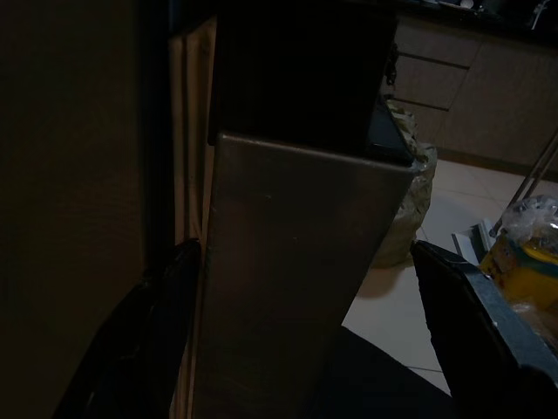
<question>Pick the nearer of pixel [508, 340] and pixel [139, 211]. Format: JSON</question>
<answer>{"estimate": "pixel [508, 340]"}</answer>
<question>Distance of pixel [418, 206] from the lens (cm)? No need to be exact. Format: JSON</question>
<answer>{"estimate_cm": 105}</answer>
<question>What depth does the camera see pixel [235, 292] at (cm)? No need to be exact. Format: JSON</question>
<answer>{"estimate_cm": 10}</answer>
